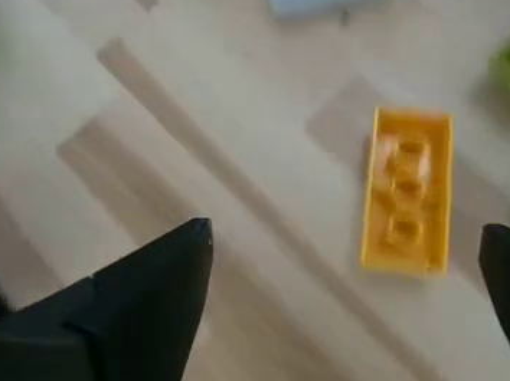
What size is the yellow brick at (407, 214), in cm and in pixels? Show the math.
Physical size ≈ 6.4 cm
Opposite edges: (402, 273), (418, 111)
Size in the image = √((418 − 402)² + (273 − 111)²) = 163 px
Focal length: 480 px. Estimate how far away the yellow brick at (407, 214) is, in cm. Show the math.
Distance from the camera = focal length × physical size / size in the image = 480 × 6.4 / 163 = 18.8 cm
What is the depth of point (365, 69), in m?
0.223
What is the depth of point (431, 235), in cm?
18.0
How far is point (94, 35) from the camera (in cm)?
23.3
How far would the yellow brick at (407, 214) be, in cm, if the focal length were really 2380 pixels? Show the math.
Distance from the camera = focal length × physical size / size in the image = 2380 × 6.4 / 163 = 93.4 cm
